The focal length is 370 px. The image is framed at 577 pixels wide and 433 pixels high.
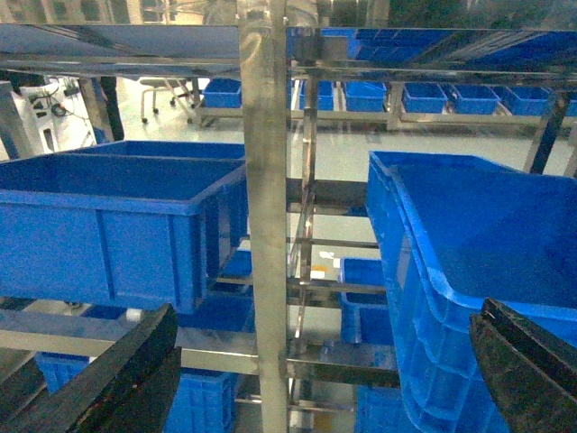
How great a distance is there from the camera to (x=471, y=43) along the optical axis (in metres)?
0.373

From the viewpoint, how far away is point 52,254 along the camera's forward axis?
0.512 m

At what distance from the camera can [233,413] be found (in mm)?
789

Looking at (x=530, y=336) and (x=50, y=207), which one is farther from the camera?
(x=50, y=207)

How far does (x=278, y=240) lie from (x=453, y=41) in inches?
10.58

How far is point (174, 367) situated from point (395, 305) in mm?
419

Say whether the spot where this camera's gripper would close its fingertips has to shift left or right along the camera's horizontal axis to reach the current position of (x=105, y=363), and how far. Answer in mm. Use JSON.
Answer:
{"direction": "left", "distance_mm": 48}

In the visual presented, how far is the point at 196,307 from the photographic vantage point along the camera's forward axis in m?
0.529

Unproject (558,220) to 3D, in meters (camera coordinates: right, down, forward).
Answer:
(0.470, -0.010, 0.654)

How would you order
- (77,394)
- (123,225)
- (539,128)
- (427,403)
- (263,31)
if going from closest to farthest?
1. (77,394)
2. (263,31)
3. (427,403)
4. (123,225)
5. (539,128)

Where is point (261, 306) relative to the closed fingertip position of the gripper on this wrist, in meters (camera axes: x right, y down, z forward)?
(-0.049, 0.068, 0.313)

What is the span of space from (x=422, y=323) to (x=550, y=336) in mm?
281

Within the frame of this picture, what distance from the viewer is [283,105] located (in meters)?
0.305

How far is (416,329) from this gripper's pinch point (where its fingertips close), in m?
0.289

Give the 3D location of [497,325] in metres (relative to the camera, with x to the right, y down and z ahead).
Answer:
(0.050, 0.025, 0.091)

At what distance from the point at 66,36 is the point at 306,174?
2.500 feet

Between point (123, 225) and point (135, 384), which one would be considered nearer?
point (135, 384)

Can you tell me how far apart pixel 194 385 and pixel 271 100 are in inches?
24.38

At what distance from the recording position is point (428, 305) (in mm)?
330

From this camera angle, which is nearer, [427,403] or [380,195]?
[427,403]

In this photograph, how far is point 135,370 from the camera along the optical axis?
0.252 ft

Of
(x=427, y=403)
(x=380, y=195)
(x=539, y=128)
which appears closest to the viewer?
(x=427, y=403)

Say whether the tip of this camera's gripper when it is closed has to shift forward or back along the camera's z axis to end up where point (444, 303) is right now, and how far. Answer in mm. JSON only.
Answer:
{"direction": "forward", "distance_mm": 201}

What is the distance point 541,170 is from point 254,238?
3.278ft

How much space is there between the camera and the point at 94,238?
491 millimetres

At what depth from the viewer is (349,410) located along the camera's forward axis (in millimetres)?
954

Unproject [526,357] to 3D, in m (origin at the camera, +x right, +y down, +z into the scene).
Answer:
(0.051, 0.029, 0.081)
